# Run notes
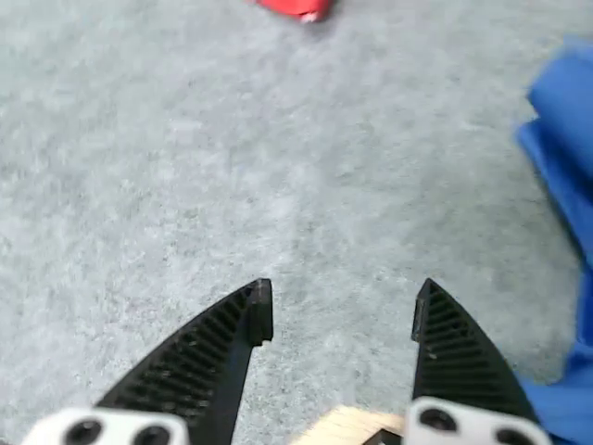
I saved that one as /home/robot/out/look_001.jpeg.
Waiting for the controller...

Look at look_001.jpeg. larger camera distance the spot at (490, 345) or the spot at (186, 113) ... the spot at (186, 113)
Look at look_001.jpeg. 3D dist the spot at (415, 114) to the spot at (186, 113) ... 12.4 cm
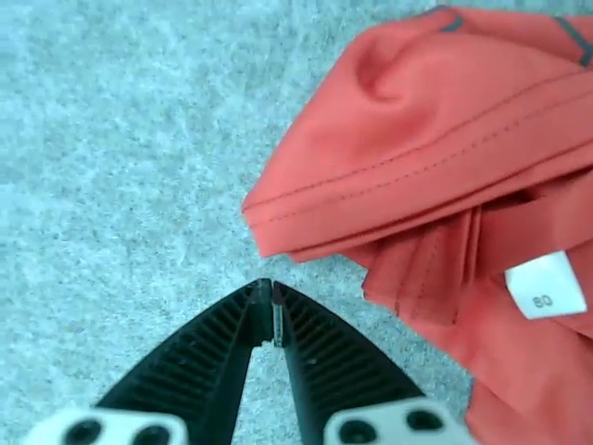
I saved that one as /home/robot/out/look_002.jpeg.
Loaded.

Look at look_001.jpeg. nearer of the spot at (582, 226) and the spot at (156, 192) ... the spot at (582, 226)
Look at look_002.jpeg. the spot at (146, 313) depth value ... 16.4 cm
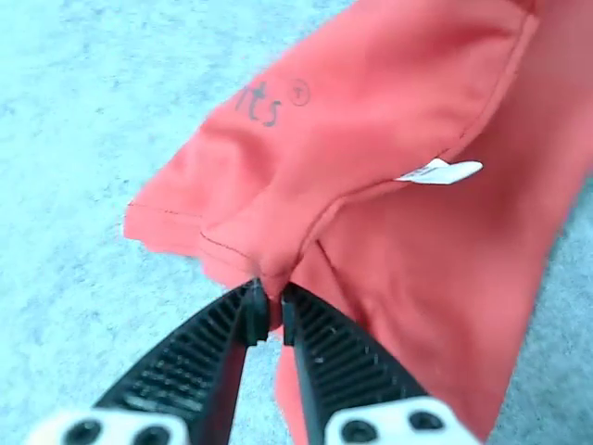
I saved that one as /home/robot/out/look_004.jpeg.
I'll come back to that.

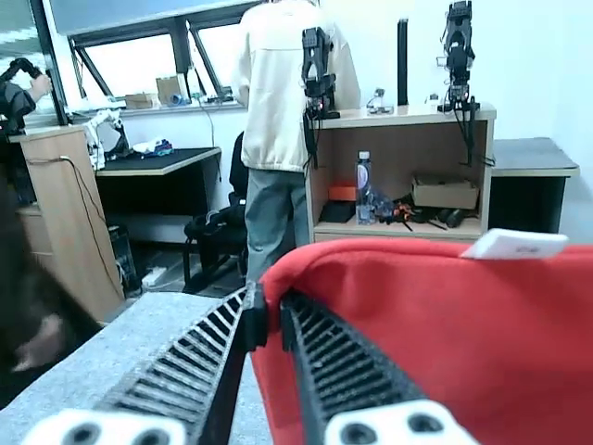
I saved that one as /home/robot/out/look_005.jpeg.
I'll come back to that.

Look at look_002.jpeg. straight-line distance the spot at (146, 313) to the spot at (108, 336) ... 1.9 cm
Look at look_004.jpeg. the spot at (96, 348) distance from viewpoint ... 22.6 cm
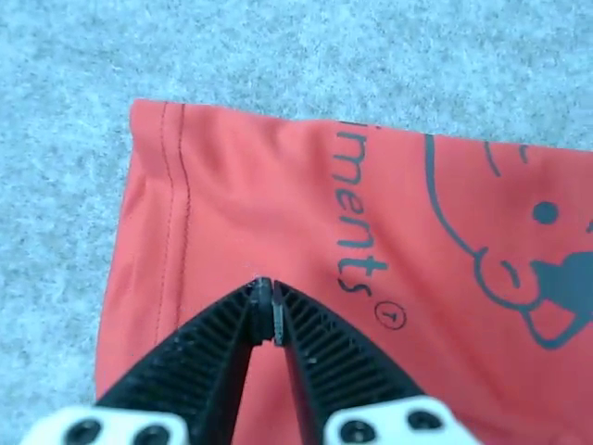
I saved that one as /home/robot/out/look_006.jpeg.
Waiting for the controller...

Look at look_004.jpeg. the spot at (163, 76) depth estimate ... 22.8 cm
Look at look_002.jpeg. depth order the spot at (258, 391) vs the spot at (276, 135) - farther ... the spot at (258, 391)
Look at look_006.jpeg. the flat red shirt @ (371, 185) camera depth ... 15.6 cm
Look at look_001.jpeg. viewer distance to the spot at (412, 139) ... 21.6 cm
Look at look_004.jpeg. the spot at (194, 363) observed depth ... 9.3 cm
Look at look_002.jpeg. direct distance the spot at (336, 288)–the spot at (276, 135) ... 6.0 cm
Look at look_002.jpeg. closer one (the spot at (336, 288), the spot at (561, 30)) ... the spot at (561, 30)
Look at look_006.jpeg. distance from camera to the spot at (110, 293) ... 15.5 cm
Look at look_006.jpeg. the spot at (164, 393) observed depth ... 8.5 cm
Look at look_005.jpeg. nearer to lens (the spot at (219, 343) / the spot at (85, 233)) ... the spot at (219, 343)
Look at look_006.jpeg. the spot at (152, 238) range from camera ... 15.1 cm
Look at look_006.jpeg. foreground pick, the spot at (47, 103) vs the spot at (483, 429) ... the spot at (483, 429)
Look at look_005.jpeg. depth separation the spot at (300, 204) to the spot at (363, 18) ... 30.8 cm
